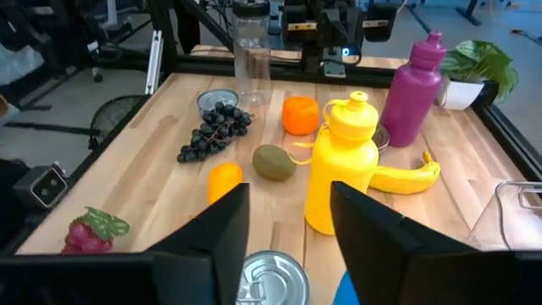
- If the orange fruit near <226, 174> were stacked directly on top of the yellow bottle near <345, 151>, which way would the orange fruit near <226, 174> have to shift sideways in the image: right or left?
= right
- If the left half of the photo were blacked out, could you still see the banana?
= yes
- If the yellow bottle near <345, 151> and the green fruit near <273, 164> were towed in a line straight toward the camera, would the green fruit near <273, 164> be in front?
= no
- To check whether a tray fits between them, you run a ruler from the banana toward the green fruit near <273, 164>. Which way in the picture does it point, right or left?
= left
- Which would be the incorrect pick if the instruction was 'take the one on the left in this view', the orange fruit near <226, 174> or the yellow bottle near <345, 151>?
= the yellow bottle
